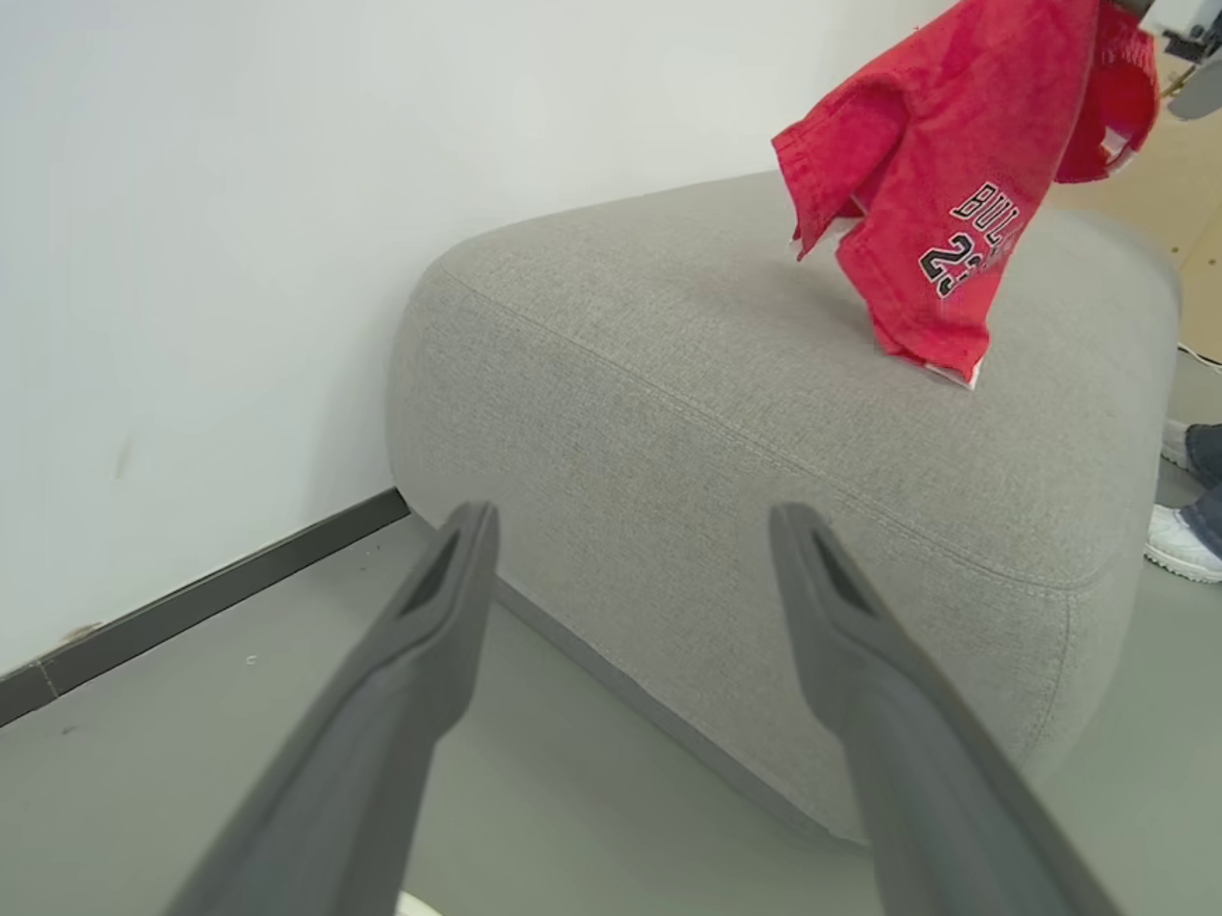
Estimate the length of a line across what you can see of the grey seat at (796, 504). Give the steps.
Actual span ≈ 54.3 cm
Opposite edges: (390, 454), (1141, 547)
Span in the image = √((1141 − 390)² + (547 − 454)²) = 757 px
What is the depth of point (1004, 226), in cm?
39.6
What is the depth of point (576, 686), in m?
0.631
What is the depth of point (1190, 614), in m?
0.862
